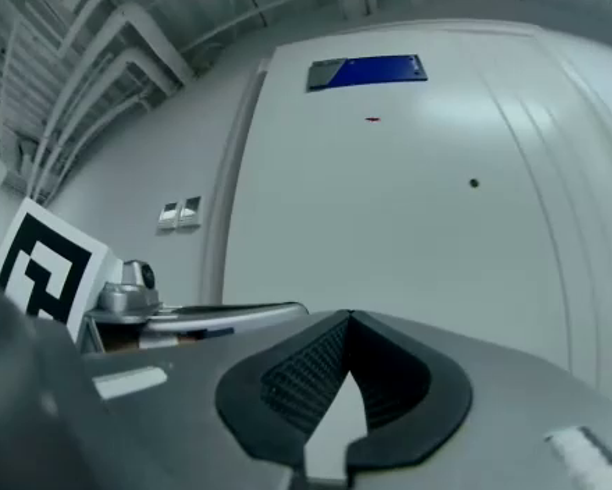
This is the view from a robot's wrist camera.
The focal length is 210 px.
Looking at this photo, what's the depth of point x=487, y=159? Somewhere near 0.251 metres.
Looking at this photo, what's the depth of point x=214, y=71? Somewhere near 0.764 metres.
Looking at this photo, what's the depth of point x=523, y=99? Somewhere near 0.231 metres.
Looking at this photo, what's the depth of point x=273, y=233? Somewhere near 0.353 metres.
